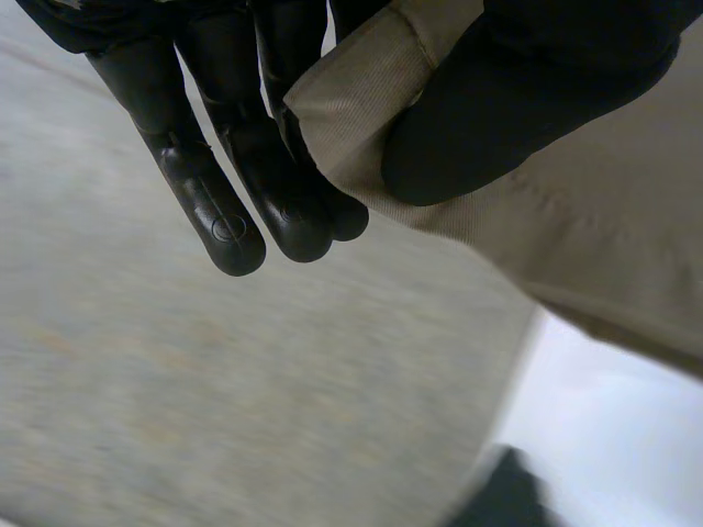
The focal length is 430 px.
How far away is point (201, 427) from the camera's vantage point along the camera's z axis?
0.569 m

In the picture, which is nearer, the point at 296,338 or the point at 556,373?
the point at 556,373

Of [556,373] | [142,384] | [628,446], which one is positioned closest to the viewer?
[628,446]

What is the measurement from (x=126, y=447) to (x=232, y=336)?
7.82 inches

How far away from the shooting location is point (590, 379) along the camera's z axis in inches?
16.67

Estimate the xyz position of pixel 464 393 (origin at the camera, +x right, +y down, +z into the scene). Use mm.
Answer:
(151, 171, 582)

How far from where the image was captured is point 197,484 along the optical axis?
0.561 meters

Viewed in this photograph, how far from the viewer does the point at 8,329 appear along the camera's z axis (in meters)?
0.575

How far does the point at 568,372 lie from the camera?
1.530ft

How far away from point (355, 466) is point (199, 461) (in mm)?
206

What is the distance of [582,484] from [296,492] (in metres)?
0.353

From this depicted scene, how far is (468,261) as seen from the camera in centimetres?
60.2

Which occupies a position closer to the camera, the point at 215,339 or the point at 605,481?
the point at 605,481

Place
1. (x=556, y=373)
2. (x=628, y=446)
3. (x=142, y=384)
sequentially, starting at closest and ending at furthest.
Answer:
(x=628, y=446), (x=556, y=373), (x=142, y=384)

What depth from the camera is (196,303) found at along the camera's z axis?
0.586m

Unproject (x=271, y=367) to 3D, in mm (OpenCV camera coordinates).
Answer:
(-109, 135, 579)

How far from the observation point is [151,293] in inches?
23.04

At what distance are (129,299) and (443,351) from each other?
43.4 cm

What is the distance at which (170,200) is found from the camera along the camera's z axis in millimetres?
599

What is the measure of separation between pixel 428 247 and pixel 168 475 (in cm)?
46.3

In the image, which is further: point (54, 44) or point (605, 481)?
point (54, 44)

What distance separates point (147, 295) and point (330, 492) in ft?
1.179

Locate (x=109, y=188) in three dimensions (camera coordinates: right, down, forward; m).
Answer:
(-0.340, -0.111, 0.599)
